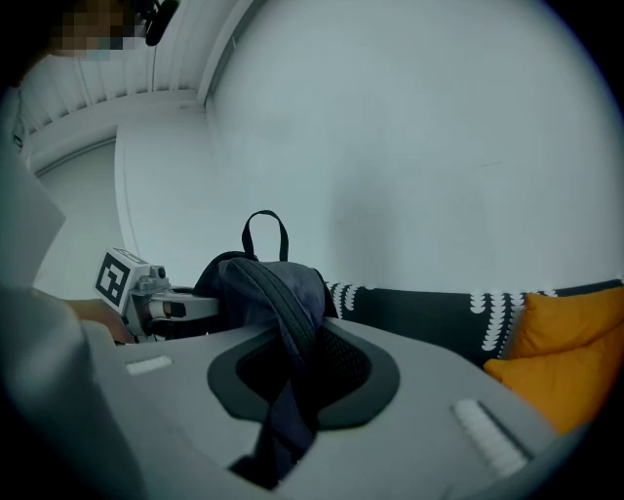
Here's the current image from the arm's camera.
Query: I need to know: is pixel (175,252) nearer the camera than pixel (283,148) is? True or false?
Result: false
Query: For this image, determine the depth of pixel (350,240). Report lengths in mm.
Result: 588 millimeters
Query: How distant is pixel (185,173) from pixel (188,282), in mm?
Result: 1011 millimeters
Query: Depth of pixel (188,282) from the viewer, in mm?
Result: 1030 millimeters
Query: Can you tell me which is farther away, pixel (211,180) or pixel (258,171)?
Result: pixel (211,180)
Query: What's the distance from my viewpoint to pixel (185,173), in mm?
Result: 1053 millimeters
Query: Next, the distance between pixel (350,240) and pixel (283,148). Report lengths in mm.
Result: 559 millimeters
